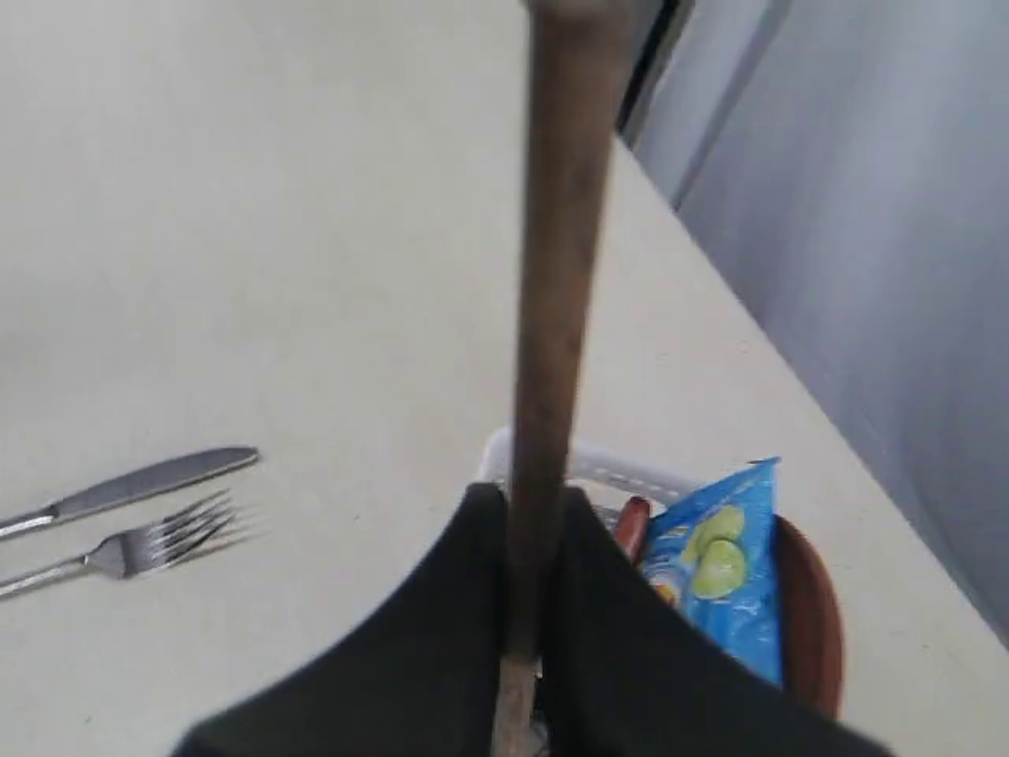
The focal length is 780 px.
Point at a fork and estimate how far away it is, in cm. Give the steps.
Pixel: (148, 548)
Opposite edges: (111, 537), (128, 578)
Apparent span = sqrt((128 - 111)**2 + (578 - 537)**2) = 44 px
True span ~ 2.3 cm
Depth = focal length * true span / apparent span = 780 * 2.3 / 44 = 40.8 cm
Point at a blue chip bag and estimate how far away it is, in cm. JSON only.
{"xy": [710, 563], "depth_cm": 33.5}
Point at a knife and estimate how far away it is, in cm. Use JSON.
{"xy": [155, 480], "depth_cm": 41.8}
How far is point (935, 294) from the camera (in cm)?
81.5
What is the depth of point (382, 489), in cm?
43.9
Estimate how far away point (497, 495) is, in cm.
11.1
